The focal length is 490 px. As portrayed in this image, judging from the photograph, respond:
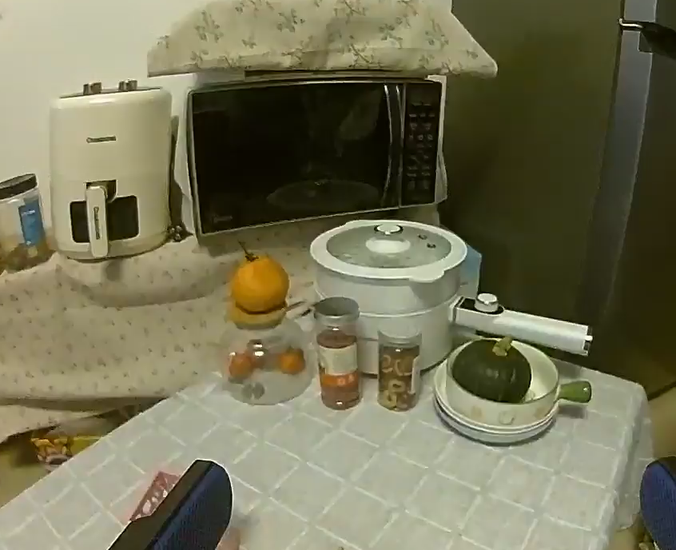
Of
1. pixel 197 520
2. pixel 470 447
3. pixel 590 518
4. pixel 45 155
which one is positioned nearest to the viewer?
pixel 197 520

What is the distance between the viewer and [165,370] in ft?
2.878

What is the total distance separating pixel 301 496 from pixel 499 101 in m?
0.856

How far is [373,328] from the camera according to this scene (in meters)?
0.671

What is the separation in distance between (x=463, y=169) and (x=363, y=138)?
1.289 feet

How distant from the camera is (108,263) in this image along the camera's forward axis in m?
0.823

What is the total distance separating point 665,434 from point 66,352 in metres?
1.251

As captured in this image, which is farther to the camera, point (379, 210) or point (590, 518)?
point (379, 210)

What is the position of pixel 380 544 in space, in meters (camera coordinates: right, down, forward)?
(0.035, 0.280, 0.461)

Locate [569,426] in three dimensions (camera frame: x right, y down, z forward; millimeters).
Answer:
(312, 206, 597)

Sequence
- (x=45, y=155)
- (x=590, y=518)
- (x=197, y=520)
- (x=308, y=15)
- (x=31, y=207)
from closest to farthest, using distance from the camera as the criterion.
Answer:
(x=197, y=520)
(x=590, y=518)
(x=308, y=15)
(x=31, y=207)
(x=45, y=155)

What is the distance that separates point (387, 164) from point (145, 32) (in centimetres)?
60.6

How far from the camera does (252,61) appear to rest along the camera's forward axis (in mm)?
699

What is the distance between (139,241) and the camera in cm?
83.8

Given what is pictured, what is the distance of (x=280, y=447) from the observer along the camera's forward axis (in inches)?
23.88

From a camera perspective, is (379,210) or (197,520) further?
(379,210)

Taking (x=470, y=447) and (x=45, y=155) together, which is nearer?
(x=470, y=447)

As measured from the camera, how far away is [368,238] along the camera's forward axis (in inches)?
30.42

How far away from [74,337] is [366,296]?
1.842 feet

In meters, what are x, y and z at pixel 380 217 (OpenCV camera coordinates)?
(0.080, -0.110, 0.935)

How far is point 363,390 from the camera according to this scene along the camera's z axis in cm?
70.9

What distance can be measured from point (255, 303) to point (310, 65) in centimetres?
39.1

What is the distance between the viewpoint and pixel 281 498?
52.7cm
